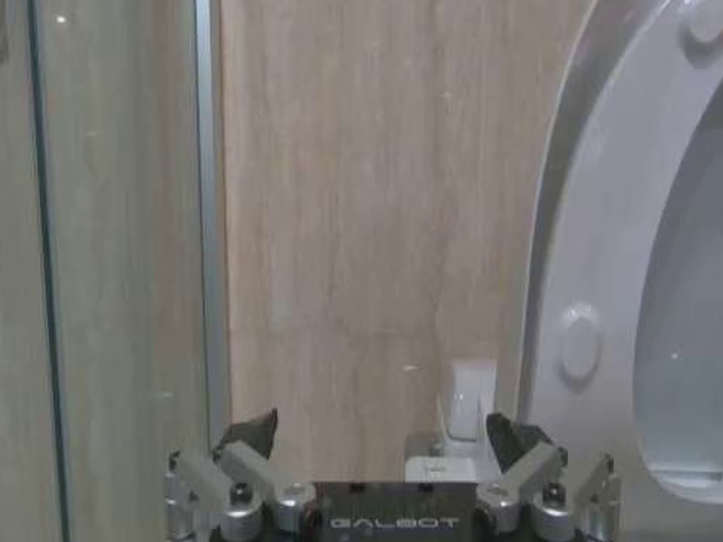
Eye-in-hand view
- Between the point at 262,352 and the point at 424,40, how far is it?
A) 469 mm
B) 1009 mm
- A)
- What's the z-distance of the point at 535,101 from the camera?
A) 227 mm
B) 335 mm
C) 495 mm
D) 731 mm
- D)
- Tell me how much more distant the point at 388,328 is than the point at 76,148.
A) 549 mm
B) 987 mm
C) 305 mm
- C)
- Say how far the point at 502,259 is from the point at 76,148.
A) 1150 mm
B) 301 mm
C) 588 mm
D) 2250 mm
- C)
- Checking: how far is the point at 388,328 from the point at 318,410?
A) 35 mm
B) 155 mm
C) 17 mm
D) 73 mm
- B)
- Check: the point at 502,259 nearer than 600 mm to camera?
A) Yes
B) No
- B)
